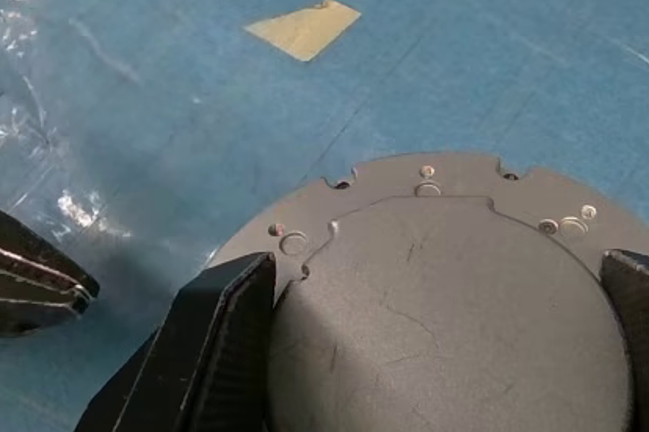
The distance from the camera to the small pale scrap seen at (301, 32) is 195 millimeters.
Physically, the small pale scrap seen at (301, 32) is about 29 millimeters in length.
